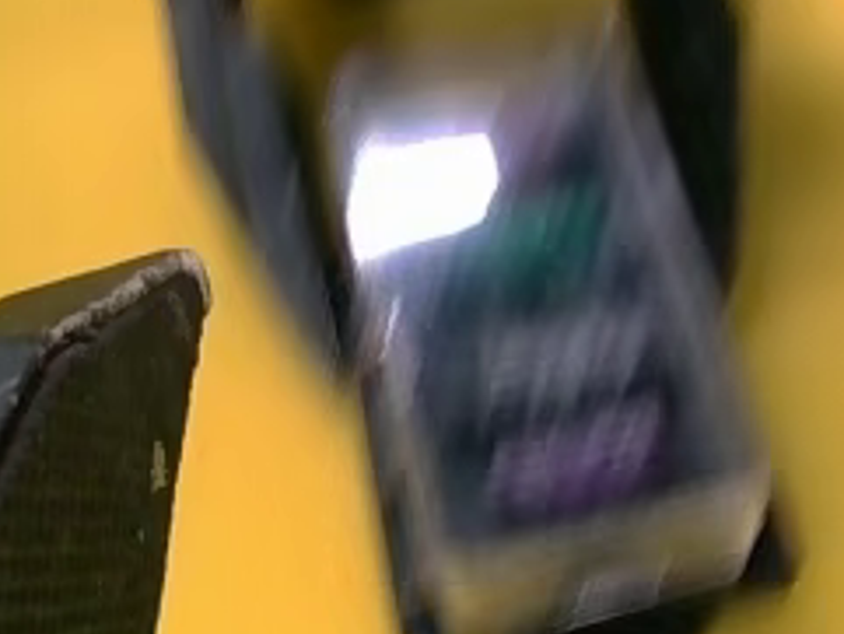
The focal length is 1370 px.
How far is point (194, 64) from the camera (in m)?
0.21
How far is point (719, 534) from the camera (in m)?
0.15
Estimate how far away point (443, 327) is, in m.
0.16
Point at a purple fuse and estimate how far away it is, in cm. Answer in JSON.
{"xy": [583, 467], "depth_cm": 15.0}
